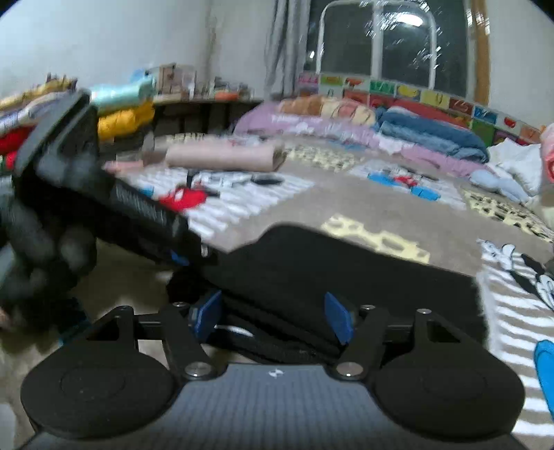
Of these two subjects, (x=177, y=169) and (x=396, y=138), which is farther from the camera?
(x=396, y=138)

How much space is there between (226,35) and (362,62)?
1.211 meters

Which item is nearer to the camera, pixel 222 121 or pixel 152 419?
pixel 152 419

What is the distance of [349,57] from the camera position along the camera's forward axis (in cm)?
136.6

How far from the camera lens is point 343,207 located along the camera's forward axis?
0.380m

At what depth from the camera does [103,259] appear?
0.705ft

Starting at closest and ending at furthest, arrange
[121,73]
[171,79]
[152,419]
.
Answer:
[152,419]
[121,73]
[171,79]

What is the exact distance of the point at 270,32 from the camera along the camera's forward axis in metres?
1.381

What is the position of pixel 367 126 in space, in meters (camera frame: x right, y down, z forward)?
(0.449, -0.514, 1.101)

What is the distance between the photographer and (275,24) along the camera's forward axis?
1333mm

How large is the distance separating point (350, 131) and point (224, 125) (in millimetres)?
1309

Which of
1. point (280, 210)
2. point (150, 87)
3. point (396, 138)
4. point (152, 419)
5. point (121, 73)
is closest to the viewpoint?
point (152, 419)

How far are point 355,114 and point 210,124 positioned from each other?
1.400 m

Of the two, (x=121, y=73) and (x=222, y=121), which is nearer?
(x=121, y=73)

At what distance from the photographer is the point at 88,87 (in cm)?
114.8

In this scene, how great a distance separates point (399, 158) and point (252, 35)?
5.229 ft

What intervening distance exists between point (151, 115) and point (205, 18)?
1954 mm

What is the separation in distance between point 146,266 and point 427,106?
1.614 meters

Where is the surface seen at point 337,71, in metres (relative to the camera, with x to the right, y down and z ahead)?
(0.427, -1.088, 1.445)

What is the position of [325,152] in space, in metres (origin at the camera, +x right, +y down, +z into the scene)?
(0.172, -0.270, 0.816)

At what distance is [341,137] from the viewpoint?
110.2 cm

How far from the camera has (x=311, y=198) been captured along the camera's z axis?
0.401 metres

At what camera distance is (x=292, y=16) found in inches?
50.68
